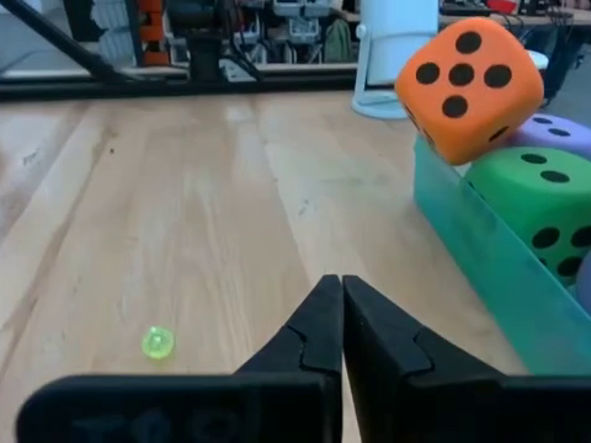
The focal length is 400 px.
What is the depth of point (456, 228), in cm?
31.4
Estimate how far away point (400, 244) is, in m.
0.333
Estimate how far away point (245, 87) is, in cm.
64.6
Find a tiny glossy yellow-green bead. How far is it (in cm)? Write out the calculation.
Pixel: (159, 342)
Opposite edges: (142, 339), (174, 347)
Apparent size = sqrt((174 - 142)^2 + (347 - 339)^2) = 33 px
Real size: about 2.0 cm
Depth = focal length * real size / apparent size = 400 * 2.0 / 33 = 24.2 cm
